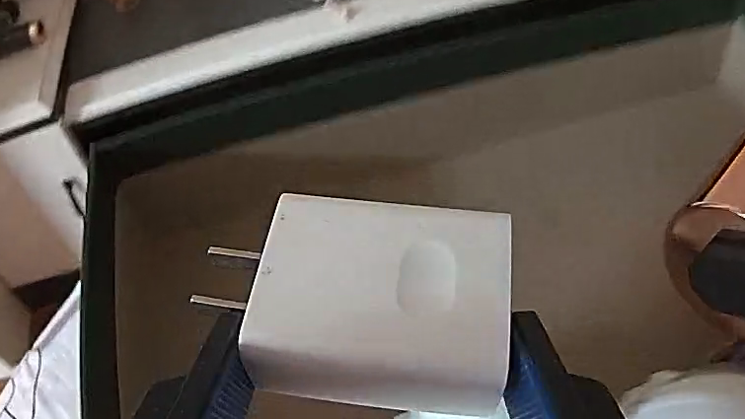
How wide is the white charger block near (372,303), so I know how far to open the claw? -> 2 inches
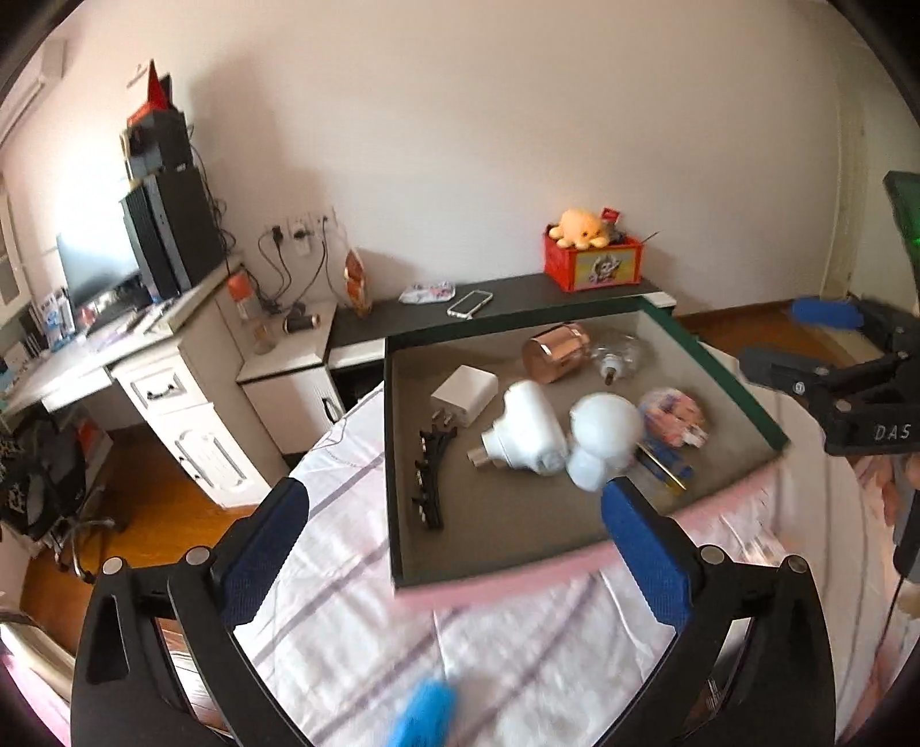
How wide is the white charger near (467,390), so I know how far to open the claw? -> 2 inches
